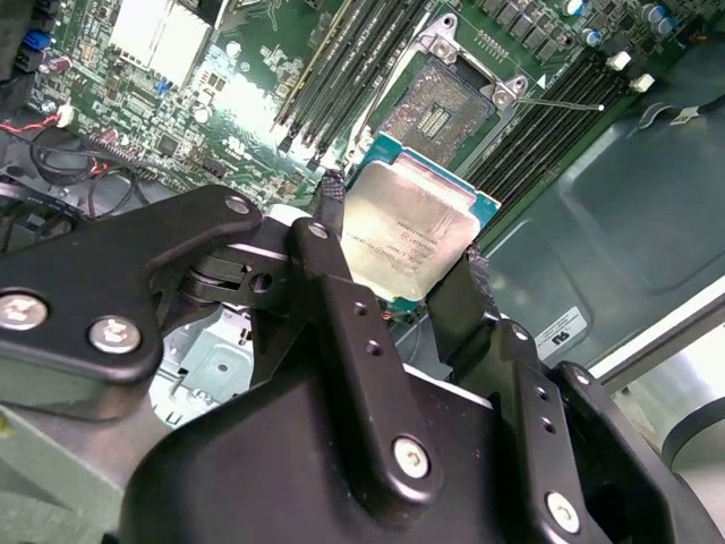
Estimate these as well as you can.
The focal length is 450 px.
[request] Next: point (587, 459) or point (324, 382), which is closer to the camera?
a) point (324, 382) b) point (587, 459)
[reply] a
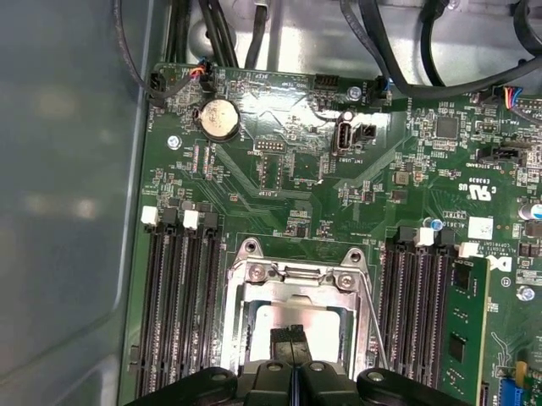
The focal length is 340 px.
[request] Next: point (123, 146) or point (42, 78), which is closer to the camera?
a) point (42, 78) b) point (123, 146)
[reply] a
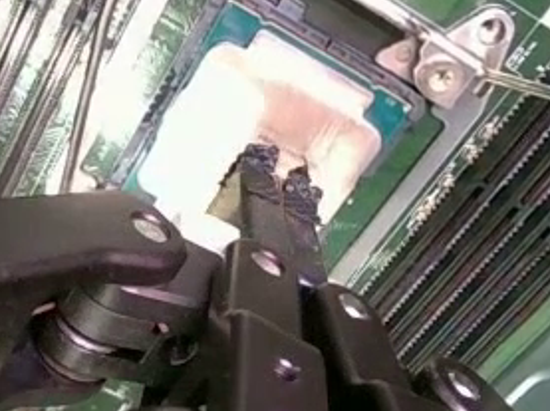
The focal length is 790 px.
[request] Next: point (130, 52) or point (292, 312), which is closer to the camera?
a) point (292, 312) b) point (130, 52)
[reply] a
